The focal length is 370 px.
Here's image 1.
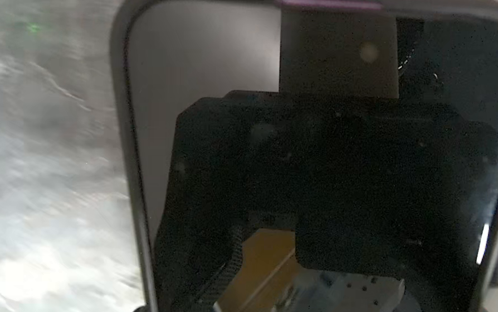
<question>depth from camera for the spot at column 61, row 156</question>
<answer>13.1 centimetres.</answer>
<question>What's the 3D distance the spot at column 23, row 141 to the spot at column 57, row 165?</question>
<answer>1.1 centimetres.</answer>
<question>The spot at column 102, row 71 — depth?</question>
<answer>12.6 centimetres.</answer>
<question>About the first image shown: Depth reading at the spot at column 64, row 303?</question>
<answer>14.7 centimetres.</answer>
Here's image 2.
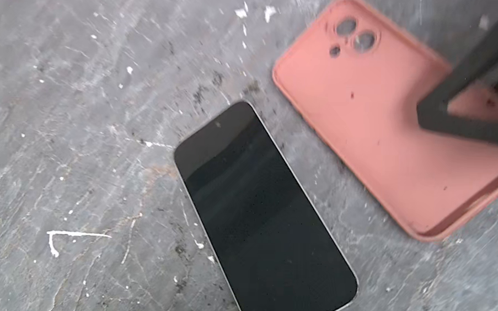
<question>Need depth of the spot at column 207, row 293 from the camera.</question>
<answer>24.5 centimetres.</answer>
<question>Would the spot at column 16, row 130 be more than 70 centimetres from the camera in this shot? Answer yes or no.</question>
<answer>No.</answer>
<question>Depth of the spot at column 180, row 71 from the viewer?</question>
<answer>31.5 centimetres.</answer>
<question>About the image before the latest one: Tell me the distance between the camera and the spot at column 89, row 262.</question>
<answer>14.5 centimetres.</answer>
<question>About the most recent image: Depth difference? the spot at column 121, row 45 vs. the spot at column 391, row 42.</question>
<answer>8.4 centimetres.</answer>
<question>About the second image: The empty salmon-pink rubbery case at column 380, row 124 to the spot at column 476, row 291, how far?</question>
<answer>10.1 centimetres.</answer>
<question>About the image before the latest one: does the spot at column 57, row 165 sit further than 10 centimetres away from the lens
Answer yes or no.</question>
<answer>Yes.</answer>
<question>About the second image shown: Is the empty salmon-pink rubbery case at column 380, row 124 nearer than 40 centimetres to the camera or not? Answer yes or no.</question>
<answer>Yes.</answer>
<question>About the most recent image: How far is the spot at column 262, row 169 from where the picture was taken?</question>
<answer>26.3 centimetres.</answer>
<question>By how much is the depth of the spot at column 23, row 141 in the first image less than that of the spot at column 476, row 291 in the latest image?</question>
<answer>8.0 centimetres.</answer>
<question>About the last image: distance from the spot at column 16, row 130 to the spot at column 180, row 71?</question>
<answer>19.4 centimetres.</answer>
